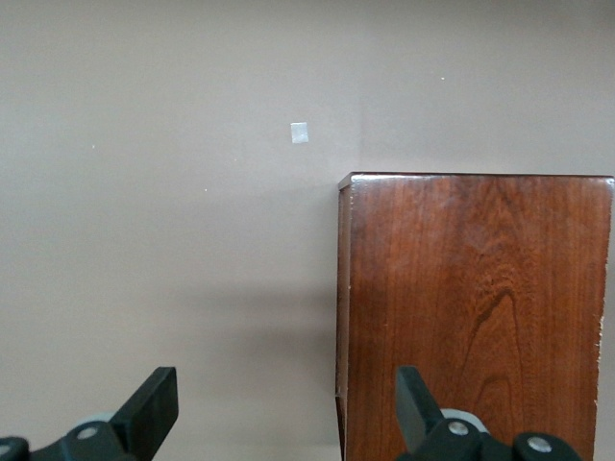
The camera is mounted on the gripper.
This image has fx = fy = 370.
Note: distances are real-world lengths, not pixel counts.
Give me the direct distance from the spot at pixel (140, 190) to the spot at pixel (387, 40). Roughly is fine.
Somewhere around 44 cm.

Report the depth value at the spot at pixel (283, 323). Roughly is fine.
Looks like 58 cm.

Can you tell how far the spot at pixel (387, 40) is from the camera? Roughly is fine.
About 55 cm.

